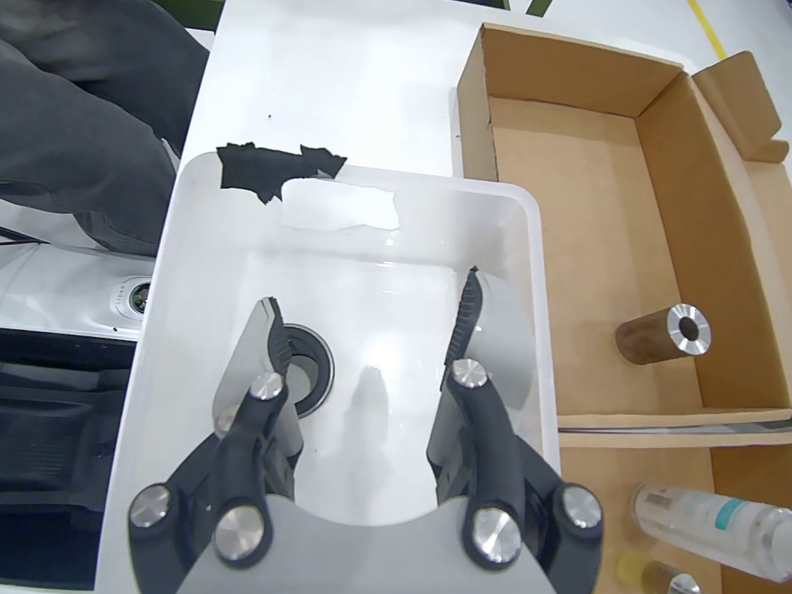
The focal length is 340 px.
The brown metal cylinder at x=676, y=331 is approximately 37 millimeters in width.
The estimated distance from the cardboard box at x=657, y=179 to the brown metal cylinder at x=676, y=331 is 188 millimeters.
